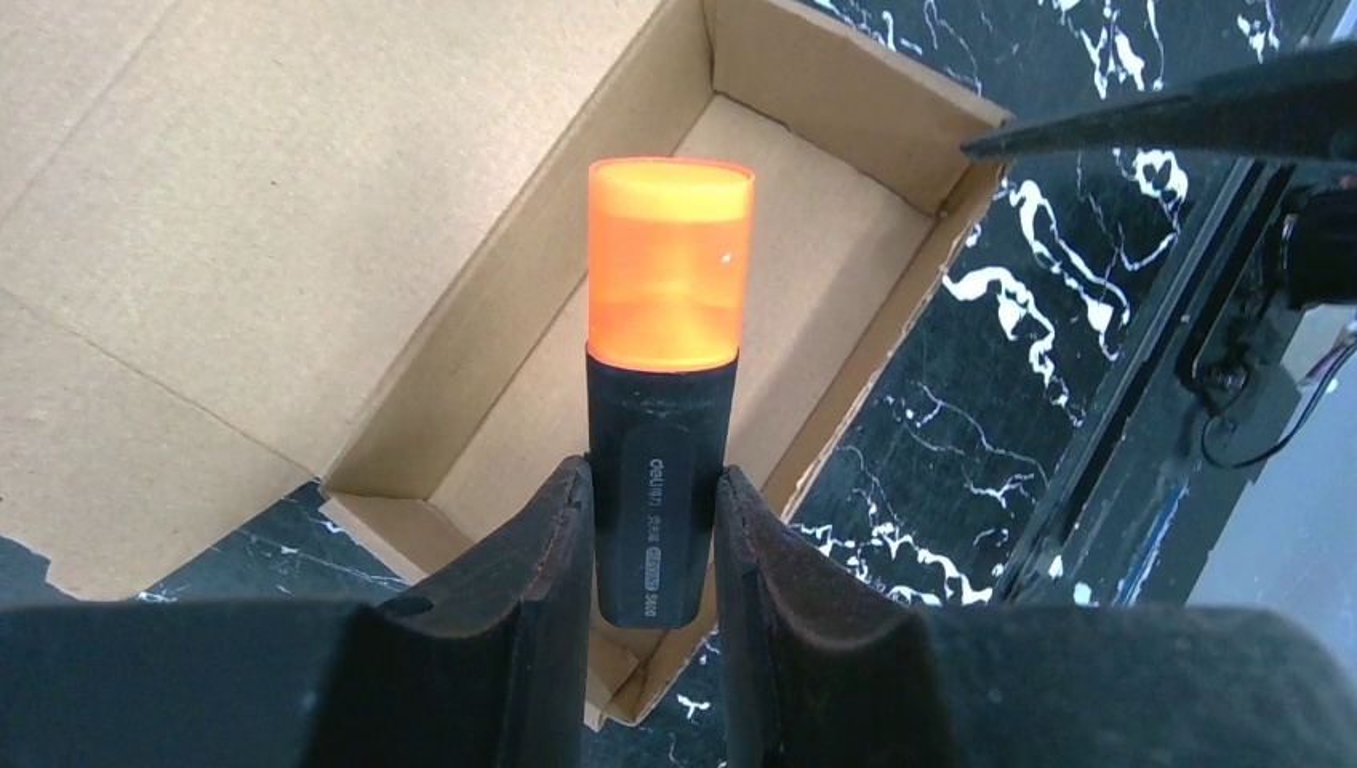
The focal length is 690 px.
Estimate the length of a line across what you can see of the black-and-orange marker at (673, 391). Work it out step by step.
Actual span ~ 2.6 cm
Endpoints: (587, 391), (731, 392)
Apparent span = sqrt((731 - 587)**2 + (392 - 391)**2) = 144 px
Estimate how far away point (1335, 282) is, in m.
0.361
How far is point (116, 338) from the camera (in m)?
0.186
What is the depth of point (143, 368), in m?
0.190
